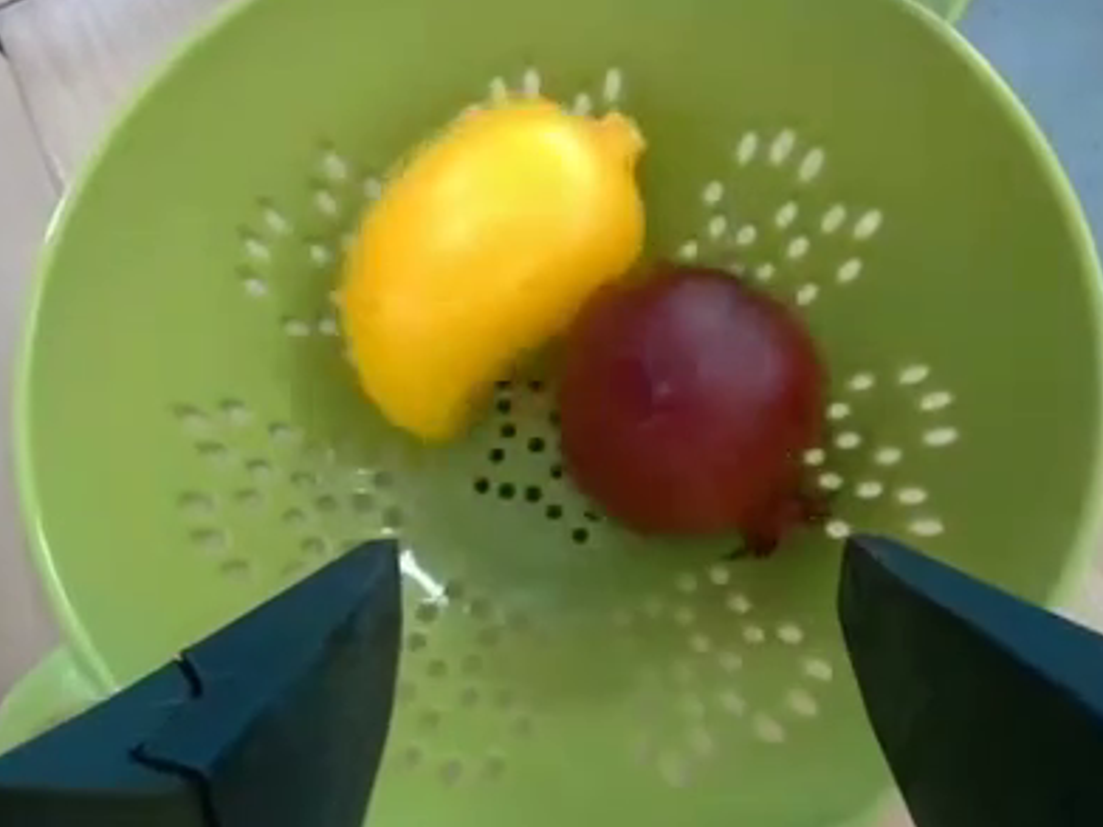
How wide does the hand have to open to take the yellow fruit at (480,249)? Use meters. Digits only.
0.043
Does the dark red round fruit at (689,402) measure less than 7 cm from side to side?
yep
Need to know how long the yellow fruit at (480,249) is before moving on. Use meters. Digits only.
0.070
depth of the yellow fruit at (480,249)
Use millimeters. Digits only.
158
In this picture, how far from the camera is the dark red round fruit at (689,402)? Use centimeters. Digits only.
14.4
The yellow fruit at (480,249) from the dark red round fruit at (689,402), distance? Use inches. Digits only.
1.8
